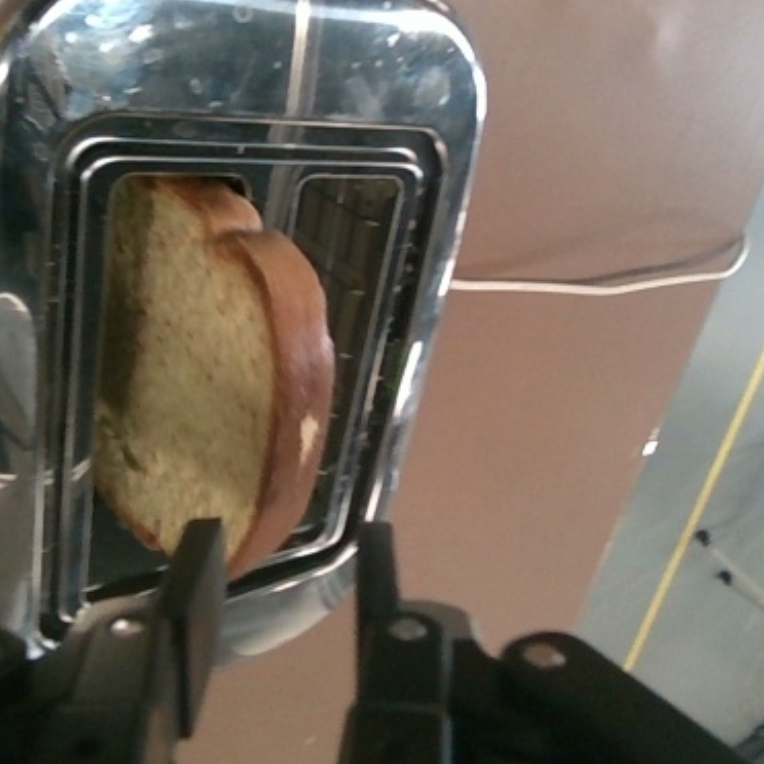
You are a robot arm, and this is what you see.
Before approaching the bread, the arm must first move 0.022 m to the left and 0.037 m up.
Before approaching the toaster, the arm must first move 0.050 m to the left and 0.109 m up.
